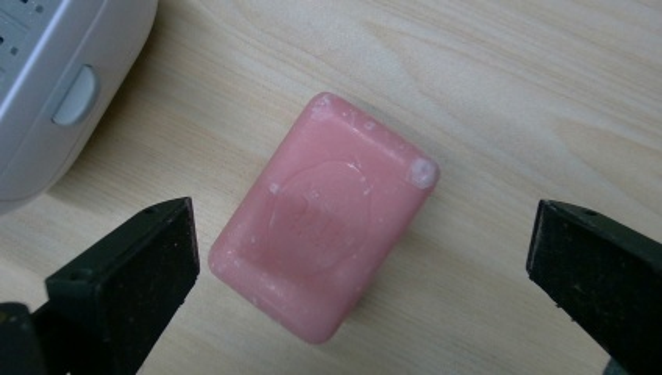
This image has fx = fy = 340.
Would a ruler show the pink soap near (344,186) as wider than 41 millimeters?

Yes

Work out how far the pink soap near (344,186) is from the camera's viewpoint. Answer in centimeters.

11.5 centimeters, roughly.

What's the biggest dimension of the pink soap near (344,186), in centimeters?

My estimate is 7.6 centimeters.

